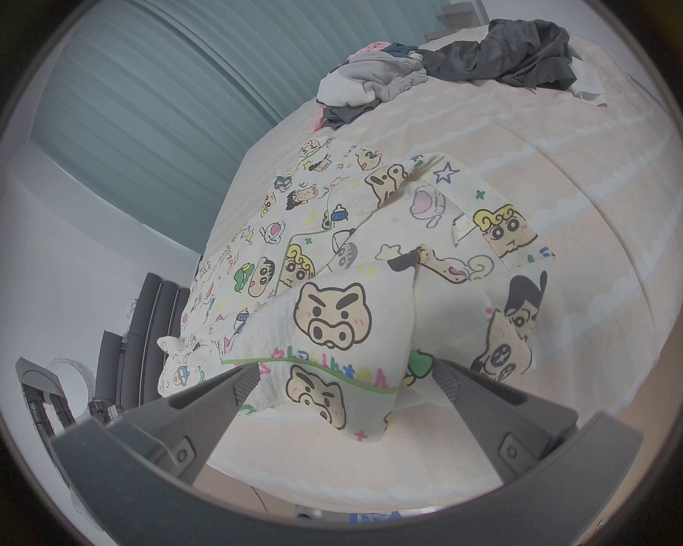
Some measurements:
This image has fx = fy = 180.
**Which is nearest the camera out of the spot at (368, 115) and the spot at (284, 228)?**
the spot at (284, 228)

**Which is nearest the camera out of the spot at (501, 278) and the spot at (194, 309)?**
the spot at (501, 278)

**Which is nearest the camera out of the spot at (316, 420) and the spot at (412, 169)?**
the spot at (316, 420)

**What depth does the camera see the spot at (441, 428) at?**
80 mm

